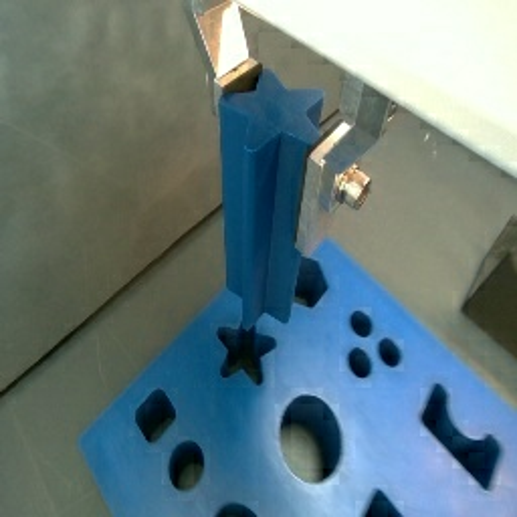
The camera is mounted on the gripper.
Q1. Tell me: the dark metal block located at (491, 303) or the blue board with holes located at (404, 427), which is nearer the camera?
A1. The blue board with holes.

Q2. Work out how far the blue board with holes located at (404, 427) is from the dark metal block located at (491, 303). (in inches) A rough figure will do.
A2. ~6 inches.

